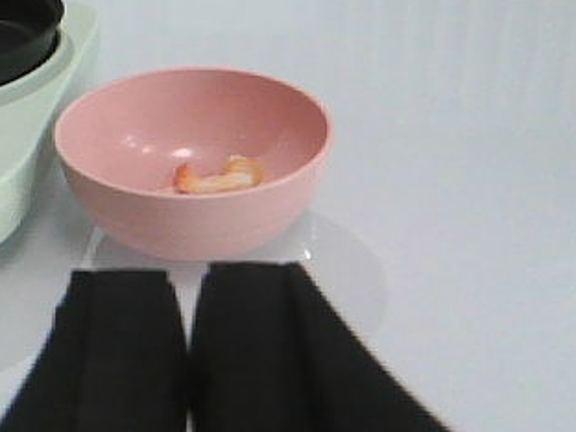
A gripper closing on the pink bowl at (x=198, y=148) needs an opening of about 11.3 cm.
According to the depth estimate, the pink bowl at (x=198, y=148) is 48.3 cm from the camera.
